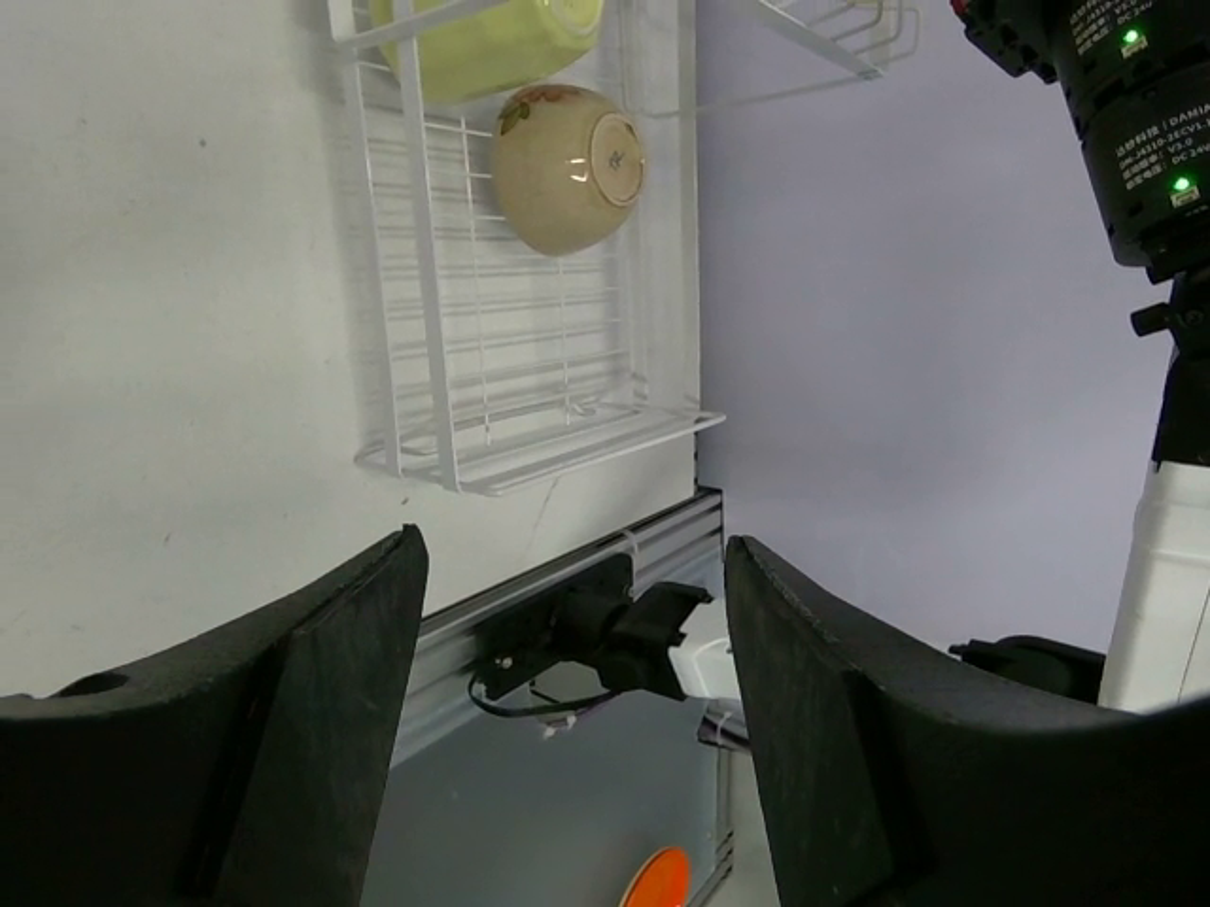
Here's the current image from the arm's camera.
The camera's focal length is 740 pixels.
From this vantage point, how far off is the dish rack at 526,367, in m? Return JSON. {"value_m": 0.605}
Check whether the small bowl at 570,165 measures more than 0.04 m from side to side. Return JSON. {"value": true}
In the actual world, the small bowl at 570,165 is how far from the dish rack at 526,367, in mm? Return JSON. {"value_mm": 179}
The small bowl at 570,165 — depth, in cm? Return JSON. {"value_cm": 47.3}
